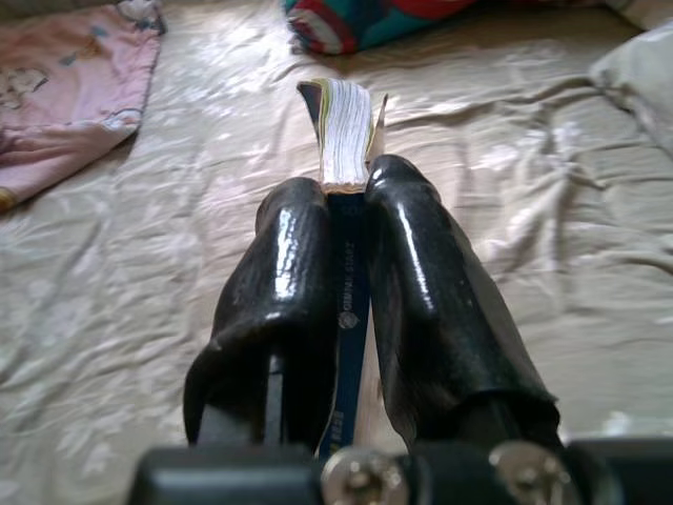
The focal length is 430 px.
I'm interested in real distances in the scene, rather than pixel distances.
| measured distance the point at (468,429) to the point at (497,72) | 865 mm |
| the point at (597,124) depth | 665 mm |
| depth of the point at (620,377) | 401 mm |
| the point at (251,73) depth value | 902 mm |
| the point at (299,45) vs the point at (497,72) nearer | the point at (497,72) |
